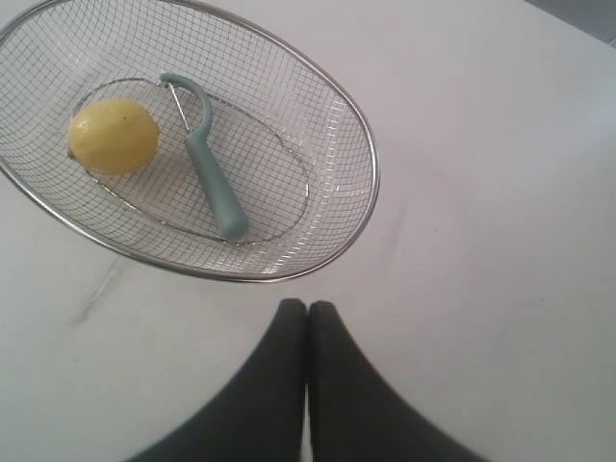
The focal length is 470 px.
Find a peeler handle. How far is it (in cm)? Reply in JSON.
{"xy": [229, 216], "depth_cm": 38.0}
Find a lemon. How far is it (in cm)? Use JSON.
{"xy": [114, 132], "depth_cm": 35.4}
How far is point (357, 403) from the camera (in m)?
0.07
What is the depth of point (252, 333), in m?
0.38
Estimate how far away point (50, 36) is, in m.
0.39
